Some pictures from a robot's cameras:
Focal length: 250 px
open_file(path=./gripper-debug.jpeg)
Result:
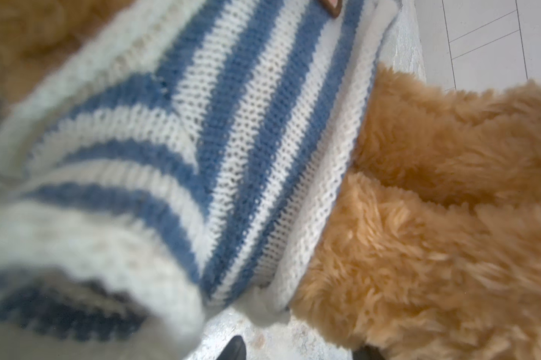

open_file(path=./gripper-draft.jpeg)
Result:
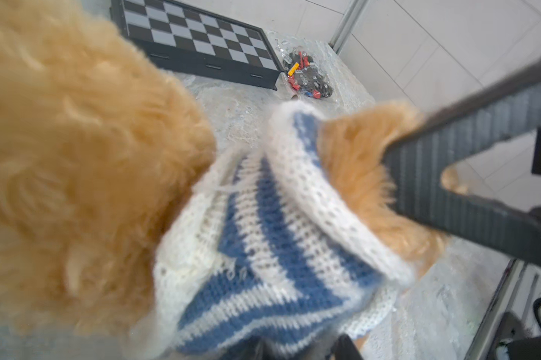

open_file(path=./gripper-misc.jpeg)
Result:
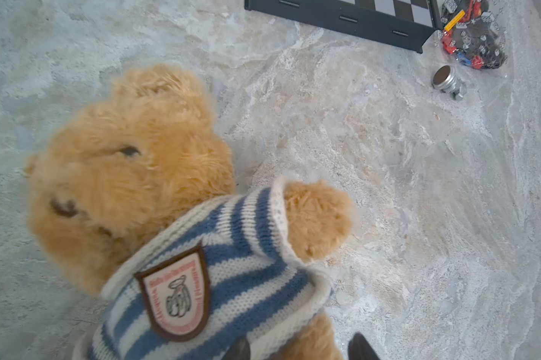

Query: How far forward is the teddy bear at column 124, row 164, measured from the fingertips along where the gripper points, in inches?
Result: 2.4 inches
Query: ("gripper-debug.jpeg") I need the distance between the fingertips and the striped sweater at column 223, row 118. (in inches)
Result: 3.1 inches
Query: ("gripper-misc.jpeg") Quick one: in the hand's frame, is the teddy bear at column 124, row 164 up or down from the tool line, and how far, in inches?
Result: up: 1.8 inches
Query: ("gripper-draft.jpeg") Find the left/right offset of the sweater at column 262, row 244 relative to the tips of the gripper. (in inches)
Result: left: 0.3 inches
